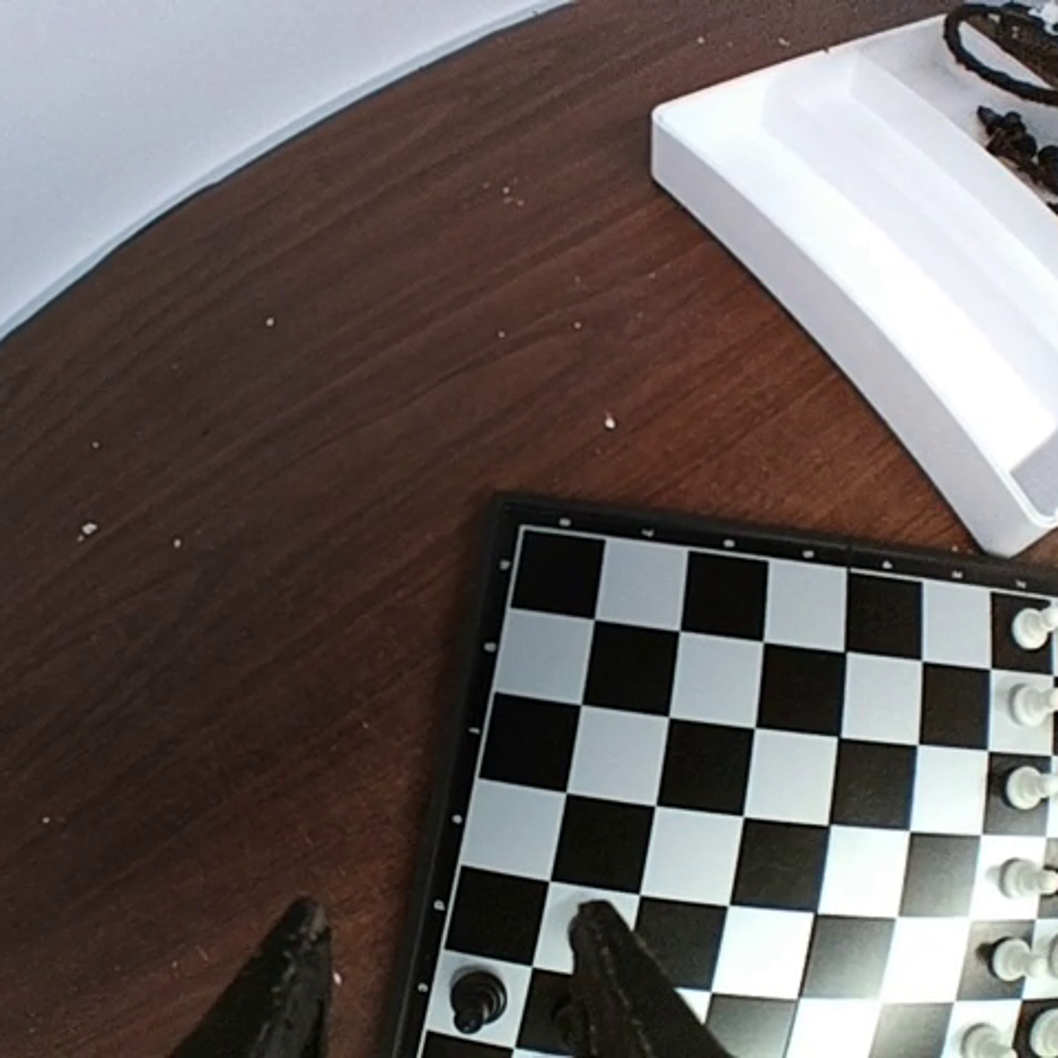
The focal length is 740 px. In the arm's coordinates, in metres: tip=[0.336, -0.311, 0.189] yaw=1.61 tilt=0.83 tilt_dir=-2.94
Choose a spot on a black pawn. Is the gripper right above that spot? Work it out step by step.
Black pawn: at (477, 997)
Spot straight below the gripper: (533, 879)
Gap right in the picture ≈ -0.019 m
Gap up in the picture ≈ -0.042 m
Picture right, in the arm's axes = (cos(yaw), sin(yaw)) = (cos(1.61), sin(1.61)) = (-0.039, 0.999)
Picture up, in the arm's axes = (-sin(yaw), cos(yaw)) = (-0.999, -0.039)
Move = gap right × picture right + gap up × picture up = -0.019 × (-0.039, 0.999) + (-0.042) × (-0.999, -0.039) = (0.043, -0.017) m
Target = tip + move = (0.336, -0.311) + (0.043, -0.017) = (0.379, -0.328) m
Distance to move = √(0.043² + (-0.017)²) = 0.046 m
Lined up (within 0.02 m)? 0.046 ≥ 0.02, so no
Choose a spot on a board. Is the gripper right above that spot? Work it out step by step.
Board: at (737, 732)
Spot straight below the gripper: (533, 879)
Gap right in the picture ≈ 0.073 m
Gap up in the picture ≈ 0.047 m
Picture right, in the arm's axes = (cos(yaw), sin(yaw)) = (cos(1.61), sin(1.61)) = (-0.039, 0.999)
Picture up, in the arm's axes = (-sin(yaw), cos(yaw)) = (-0.999, -0.039)
Move = gap right × picture right + gap up × picture up = 0.073 × (-0.039, 0.999) + 0.047 × (-0.999, -0.039) = (-0.050, 0.071) m
Target = tip + move = (0.336, -0.311) + (-0.050, 0.071) = (0.286, -0.240) m
Distance to move = √((-0.050)² + 0.071²) = 0.087 m
Lined up (within 0.02 m)? 0.087 ≥ 0.02, so no
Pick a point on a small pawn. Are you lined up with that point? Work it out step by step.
Small pawn: at (1034, 627)
Spot straight below the gripper: (533, 879)
Gap right in the picture ≈ 0.202 m
Gap up in the picture ≈ 0.073 m
Picture right, in the arm's axes = (cos(yaw), sin(yaw)) = (cos(1.61), sin(1.61)) = (-0.039, 0.999)
Picture up, in the arm's axes = (-sin(yaw), cos(yaw)) = (-0.999, -0.039)
Move = gap right × picture right + gap up × picture up = 0.202 × (-0.039, 0.999) + 0.073 × (-0.999, -0.039) = (-0.081, 0.199) m
Target = tip + move = (0.336, -0.311) + (-0.081, 0.199) = (0.255, -0.112) m
Distance to move = √((-0.081)² + 0.199²) = 0.215 m
Lined up (within 0.02 m)? 0.215 ≥ 0.02, so no
